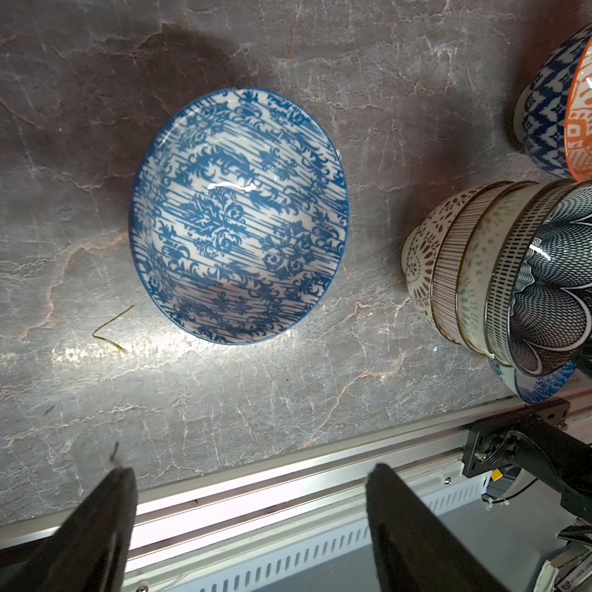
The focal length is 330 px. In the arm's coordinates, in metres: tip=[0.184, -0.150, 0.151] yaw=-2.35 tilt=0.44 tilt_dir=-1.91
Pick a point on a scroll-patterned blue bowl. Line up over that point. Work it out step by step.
Scroll-patterned blue bowl: pixel (239, 215)
Going straight down, the gripper lands at: (165, 316)
Offset right in the image: about 0.049 m
Offset up in the image: about 0.060 m
Image right, in the arm's axes = (cos(yaw), sin(yaw)) = (cos(-2.35), sin(-2.35)) = (-0.703, -0.711)
Image up, in the arm's axes = (-sin(yaw), cos(yaw)) = (0.711, -0.703)
Move = offset right * image right + offset up * image up = 0.049 * (-0.703, -0.711) + 0.060 * (0.711, -0.703) = (0.008, -0.077) m
Target = tip + move = (0.184, -0.150) + (0.008, -0.077) = (0.192, -0.227) m
Distance to move = sqrt(0.008^2 + (-0.077)^2) = 0.077 m
Already lined up (within 0.02 m)? 0.077 >= 0.02, so no
